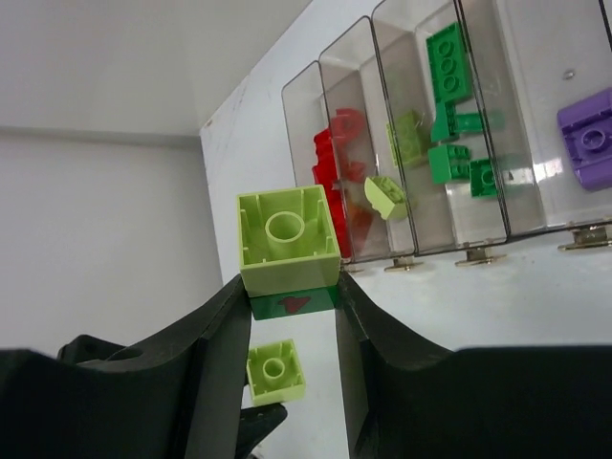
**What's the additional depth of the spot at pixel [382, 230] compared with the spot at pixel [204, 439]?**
~0.344 meters

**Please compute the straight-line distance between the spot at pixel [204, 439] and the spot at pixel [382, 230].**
~0.362 meters

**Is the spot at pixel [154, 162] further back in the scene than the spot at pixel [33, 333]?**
yes

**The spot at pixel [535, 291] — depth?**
~0.305 meters

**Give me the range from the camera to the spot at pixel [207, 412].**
~0.080 meters

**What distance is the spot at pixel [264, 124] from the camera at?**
~0.617 meters

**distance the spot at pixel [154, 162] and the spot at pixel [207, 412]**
~0.865 meters

